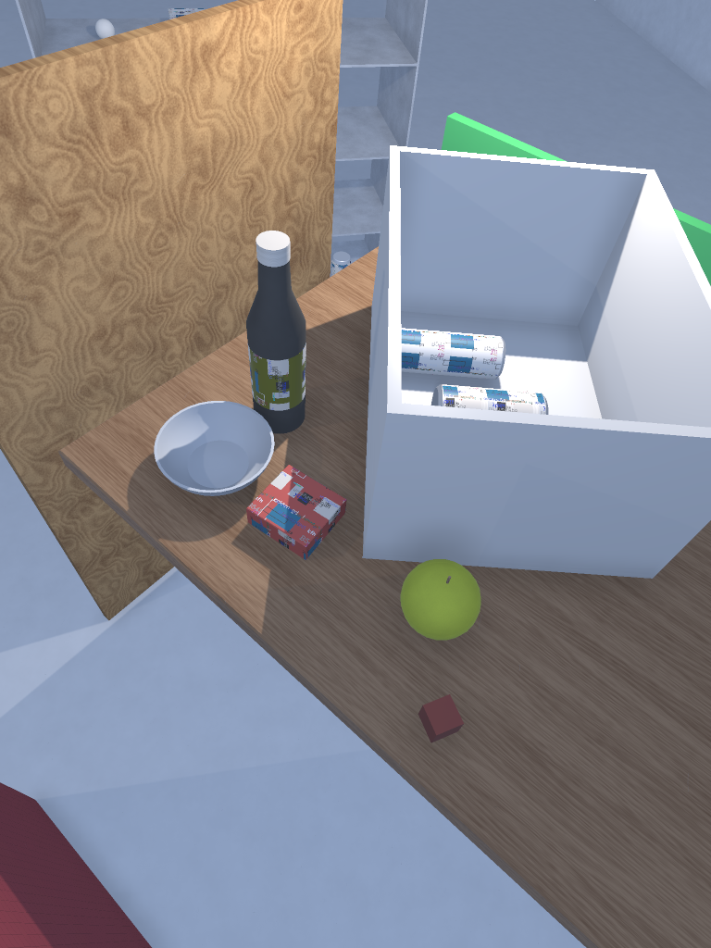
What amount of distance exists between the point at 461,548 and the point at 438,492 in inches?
3.94

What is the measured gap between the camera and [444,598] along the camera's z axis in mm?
537

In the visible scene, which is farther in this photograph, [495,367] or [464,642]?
[495,367]

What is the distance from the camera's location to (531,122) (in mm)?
2955

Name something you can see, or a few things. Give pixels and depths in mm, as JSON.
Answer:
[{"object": "can", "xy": [452, 354], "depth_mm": 750}, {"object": "bowl", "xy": [214, 447], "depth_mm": 694}]

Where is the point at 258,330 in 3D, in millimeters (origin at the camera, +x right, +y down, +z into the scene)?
(-94, -140, 604)

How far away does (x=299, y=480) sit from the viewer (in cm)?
64.7

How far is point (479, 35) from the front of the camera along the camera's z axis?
3568 millimetres

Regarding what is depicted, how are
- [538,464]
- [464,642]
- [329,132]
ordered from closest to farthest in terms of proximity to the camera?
1. [538,464]
2. [464,642]
3. [329,132]

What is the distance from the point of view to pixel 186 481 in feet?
2.15

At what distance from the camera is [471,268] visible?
2.626 ft

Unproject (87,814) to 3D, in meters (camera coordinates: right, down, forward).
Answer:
(-0.493, 0.626, 1.142)

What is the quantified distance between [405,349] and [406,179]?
0.19 metres

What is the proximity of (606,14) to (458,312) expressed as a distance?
4.34 metres

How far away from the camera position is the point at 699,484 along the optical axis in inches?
19.99

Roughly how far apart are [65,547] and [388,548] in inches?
29.13

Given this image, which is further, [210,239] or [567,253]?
[210,239]

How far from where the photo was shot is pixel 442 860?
113.9 centimetres
